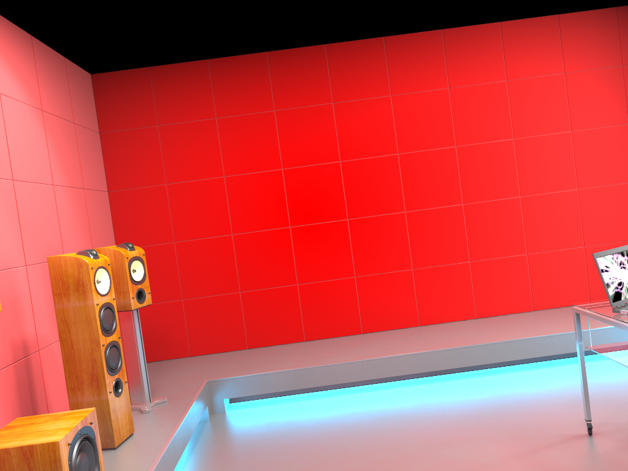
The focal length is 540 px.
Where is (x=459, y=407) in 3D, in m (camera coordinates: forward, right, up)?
(3.44, 0.92, -1.09)

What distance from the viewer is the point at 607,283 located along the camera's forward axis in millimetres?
2559

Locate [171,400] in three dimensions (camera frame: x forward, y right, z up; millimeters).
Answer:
(3550, -931, -1075)

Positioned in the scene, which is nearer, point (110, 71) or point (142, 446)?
point (142, 446)

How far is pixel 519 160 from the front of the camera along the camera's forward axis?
4.67m

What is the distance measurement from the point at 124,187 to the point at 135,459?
258 centimetres

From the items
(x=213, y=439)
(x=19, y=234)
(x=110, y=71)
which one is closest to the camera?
(x=19, y=234)

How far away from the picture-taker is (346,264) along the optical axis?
468cm

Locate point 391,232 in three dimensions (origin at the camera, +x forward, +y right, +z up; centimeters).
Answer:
(468, 67, 3)

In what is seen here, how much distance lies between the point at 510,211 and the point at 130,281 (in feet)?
10.4

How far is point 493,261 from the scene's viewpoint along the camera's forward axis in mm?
4699

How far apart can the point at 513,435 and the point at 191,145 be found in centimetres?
328

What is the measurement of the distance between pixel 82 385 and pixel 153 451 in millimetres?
513

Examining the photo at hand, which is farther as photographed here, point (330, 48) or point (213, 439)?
point (330, 48)

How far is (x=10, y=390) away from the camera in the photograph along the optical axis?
283 cm

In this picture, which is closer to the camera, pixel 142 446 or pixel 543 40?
pixel 142 446

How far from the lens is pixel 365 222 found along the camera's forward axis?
4.67 m

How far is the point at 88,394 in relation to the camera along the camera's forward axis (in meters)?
2.84

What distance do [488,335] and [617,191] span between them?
1.82 meters

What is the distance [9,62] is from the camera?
10.7 ft

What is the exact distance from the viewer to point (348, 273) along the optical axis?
15.4 feet

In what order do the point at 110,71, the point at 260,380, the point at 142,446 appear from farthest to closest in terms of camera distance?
the point at 110,71
the point at 260,380
the point at 142,446

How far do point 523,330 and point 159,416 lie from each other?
269cm
